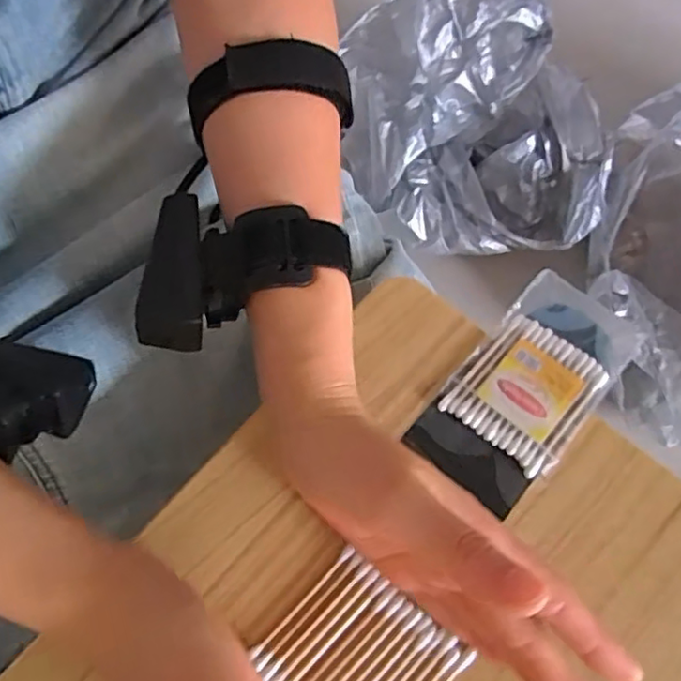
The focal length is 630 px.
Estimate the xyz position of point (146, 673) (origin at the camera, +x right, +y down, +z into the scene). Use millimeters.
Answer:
(-64, 109, 206)

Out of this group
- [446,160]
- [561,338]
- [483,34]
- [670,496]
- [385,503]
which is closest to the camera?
[385,503]

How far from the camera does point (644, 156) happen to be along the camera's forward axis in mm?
896

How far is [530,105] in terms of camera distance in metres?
0.974

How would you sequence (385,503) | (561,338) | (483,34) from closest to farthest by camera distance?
(385,503), (561,338), (483,34)

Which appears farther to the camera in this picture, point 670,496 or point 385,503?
point 670,496

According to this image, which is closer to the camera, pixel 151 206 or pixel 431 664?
pixel 431 664

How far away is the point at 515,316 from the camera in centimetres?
34.4

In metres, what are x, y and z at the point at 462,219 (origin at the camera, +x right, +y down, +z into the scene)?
(0.181, -0.179, 0.928)

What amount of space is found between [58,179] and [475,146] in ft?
2.431

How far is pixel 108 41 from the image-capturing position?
344mm

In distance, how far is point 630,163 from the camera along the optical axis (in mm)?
912

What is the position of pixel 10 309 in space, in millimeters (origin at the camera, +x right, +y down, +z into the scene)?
(-175, -17, 333)

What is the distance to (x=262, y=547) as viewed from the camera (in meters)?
0.297

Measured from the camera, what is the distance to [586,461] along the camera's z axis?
31.6 centimetres

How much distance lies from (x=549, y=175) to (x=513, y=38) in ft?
0.796

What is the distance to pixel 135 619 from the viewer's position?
0.217 metres

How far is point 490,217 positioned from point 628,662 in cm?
72.7

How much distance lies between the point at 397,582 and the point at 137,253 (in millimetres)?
222

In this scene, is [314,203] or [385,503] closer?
[385,503]

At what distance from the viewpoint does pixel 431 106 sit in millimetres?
870

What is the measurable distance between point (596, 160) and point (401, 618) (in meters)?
0.701

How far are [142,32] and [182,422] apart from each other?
0.229 metres
